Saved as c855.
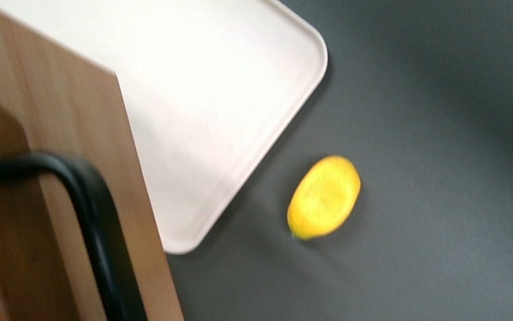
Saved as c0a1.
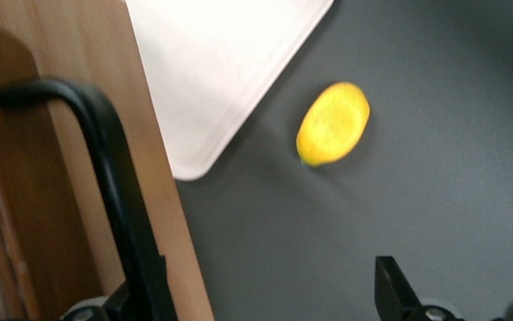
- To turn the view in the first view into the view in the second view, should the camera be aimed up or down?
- down
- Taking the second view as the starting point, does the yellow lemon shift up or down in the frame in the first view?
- down
